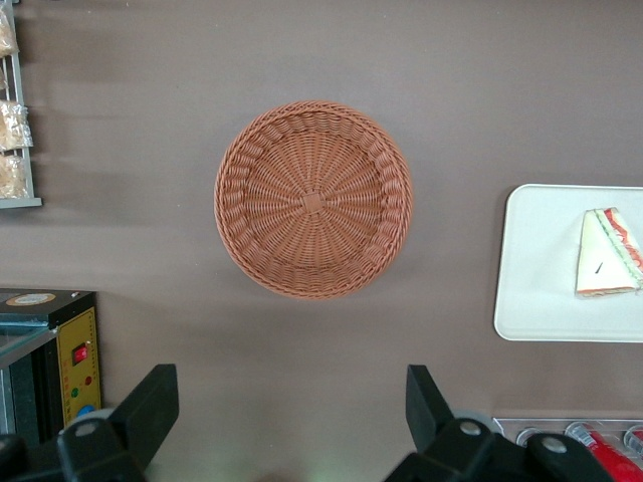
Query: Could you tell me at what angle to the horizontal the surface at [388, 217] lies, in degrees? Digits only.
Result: 51
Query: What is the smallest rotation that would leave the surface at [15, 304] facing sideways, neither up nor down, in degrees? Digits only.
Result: 1
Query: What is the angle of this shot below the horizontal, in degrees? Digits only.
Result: 81
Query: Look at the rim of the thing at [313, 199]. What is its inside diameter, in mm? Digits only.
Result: 275
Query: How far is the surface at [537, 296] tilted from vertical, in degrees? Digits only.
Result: 90
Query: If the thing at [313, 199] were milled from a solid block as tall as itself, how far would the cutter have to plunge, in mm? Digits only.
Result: 44
